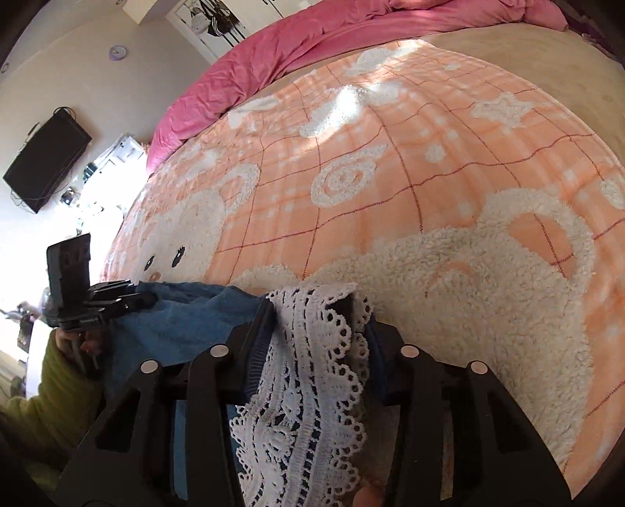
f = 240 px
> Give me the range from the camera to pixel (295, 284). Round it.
Its depth is about 15 centimetres.
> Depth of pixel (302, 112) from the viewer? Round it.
I'd say 31 centimetres.
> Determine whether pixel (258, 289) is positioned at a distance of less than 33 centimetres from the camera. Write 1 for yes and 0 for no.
1
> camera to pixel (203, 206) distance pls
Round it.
I'd estimate 32 centimetres.
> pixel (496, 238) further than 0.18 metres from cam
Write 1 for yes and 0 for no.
0
